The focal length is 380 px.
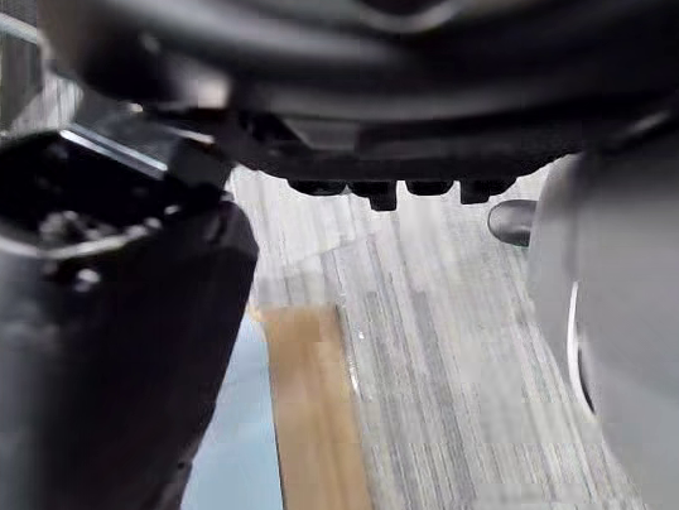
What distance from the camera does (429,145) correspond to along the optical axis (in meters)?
0.06

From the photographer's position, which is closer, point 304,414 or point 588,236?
point 588,236

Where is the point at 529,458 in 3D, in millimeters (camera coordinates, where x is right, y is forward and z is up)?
(297, 567, -320)

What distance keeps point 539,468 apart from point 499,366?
16.3cm

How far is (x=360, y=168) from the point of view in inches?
2.87

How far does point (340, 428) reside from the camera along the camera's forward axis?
0.75 metres

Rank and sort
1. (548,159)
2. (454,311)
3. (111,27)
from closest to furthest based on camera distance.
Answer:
1. (111,27)
2. (548,159)
3. (454,311)

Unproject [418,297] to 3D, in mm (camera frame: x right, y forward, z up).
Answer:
(141, 666, -76)

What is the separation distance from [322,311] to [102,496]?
2.344 ft

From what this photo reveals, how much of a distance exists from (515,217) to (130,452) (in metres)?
0.56

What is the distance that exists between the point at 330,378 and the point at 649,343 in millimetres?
730

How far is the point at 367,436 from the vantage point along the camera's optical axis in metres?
0.72

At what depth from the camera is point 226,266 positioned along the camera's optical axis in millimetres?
70

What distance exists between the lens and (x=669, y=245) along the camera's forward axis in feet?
0.23

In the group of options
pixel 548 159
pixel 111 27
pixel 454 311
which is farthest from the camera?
pixel 454 311

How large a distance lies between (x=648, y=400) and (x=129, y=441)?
94mm

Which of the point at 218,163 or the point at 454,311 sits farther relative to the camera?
the point at 454,311

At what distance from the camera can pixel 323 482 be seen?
0.71m

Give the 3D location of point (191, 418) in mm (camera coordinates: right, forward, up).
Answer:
(-28, 75, -32)

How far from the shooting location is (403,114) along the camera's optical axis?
0.05 metres

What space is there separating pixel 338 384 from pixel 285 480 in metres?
0.19

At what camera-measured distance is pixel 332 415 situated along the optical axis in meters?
0.76

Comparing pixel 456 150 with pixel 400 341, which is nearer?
pixel 456 150
